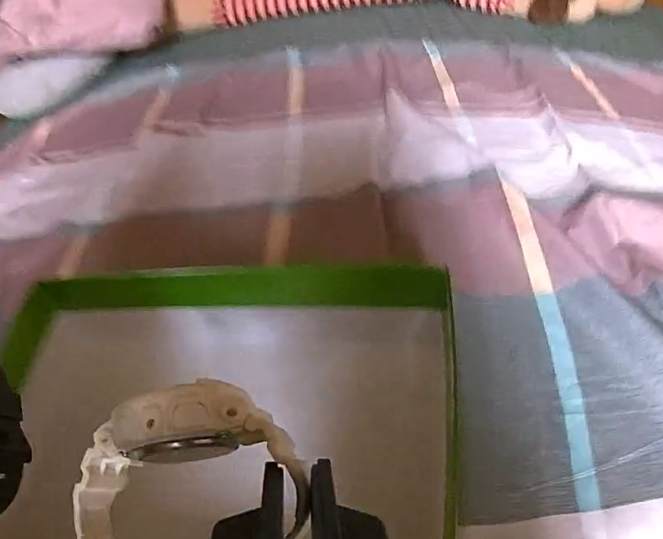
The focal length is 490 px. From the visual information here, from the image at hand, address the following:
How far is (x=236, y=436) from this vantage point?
0.374ft

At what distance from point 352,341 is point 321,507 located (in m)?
0.194

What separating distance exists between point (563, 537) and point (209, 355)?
0.238 m

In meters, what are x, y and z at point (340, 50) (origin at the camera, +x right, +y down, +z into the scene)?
(0.017, -0.317, 0.649)

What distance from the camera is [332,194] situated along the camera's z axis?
0.425 metres

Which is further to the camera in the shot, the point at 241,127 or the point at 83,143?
the point at 83,143

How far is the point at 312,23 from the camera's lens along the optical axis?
78.0cm

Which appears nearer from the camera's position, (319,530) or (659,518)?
(319,530)

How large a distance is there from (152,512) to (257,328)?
12.9 cm

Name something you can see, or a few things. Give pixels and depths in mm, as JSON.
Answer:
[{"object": "striped bedspread", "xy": [661, 311], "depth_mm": 282}, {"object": "glossy white plastic wristwatch", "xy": [166, 446], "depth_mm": 113}]

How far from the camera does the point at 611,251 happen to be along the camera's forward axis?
0.337 m

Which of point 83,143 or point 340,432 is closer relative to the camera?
point 340,432

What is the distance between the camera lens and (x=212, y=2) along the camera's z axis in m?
0.788

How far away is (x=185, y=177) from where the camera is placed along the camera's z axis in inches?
18.92

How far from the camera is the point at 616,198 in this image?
1.182 ft

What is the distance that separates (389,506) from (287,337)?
12.1 centimetres

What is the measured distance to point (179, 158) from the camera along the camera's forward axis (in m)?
0.508

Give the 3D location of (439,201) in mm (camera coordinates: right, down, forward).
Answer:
(89, -58, 392)
